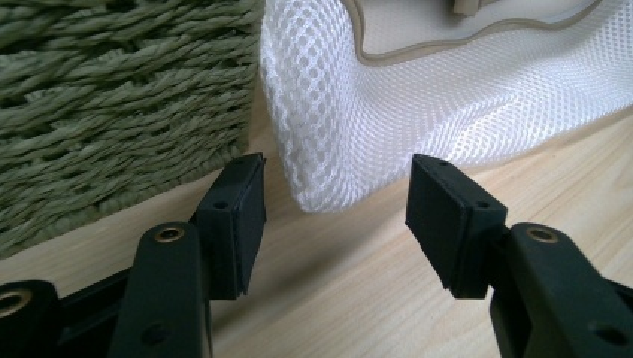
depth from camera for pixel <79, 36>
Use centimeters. 6.2 centimeters.
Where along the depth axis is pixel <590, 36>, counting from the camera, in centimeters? 23.1 centimeters.
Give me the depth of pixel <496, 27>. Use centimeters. 19.8 centimeters.
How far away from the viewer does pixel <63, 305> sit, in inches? 2.4 inches.
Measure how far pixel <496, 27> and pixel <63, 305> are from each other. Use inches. 9.5 inches.
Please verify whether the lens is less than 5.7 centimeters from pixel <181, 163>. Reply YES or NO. NO.
